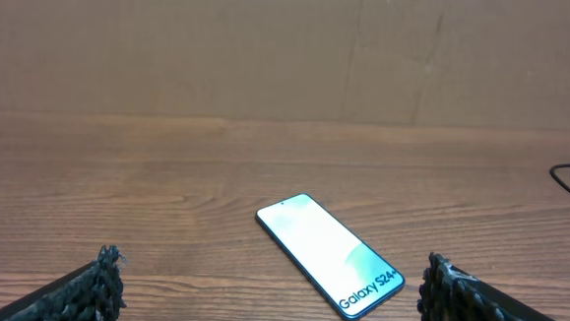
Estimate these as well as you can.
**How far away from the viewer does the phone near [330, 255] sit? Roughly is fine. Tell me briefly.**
315 mm or so.

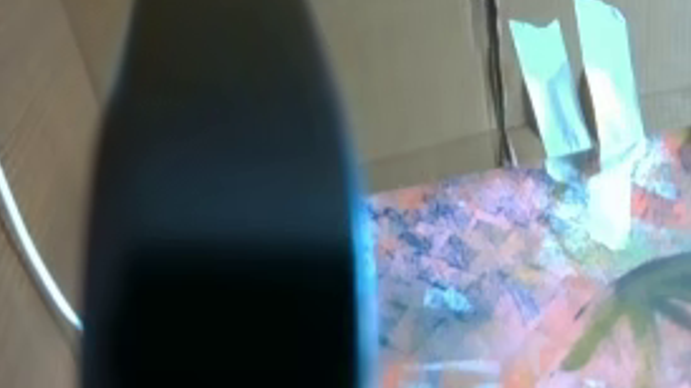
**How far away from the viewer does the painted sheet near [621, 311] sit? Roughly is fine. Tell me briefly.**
1155 mm or so.

